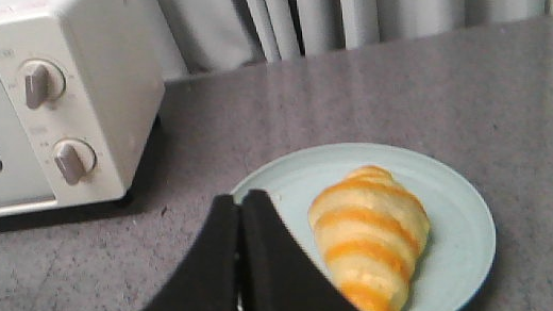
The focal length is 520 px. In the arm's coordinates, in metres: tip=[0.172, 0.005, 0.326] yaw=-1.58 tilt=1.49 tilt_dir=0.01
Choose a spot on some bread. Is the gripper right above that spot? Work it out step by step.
Bread: at (370, 226)
Spot straight below the gripper: below the image
Offset right in the image ≈ 0.048 m
Offset up in the image ≈ 0.181 m
Image right, in the arm's axes = (cos(yaw), sin(yaw)) = (cos(-1.58), sin(-1.58)) = (-0.009, -1.000)
Image up, in the arm's axes = (-sin(yaw), cos(yaw)) = (1.000, -0.009)
Move = offset right × image right + offset up × image up = 0.048 × (-0.009, -1.000) + 0.181 × (1.000, -0.009) = (0.181, -0.050) m
Target = tip + move = (0.172, 0.005) + (0.181, -0.050) = (0.353, -0.045) m
Length of the move = √(0.181² + (-0.050)²) = 0.188 m
Lined up (within 0.02 m)? 0.188 ≥ 0.02, so no
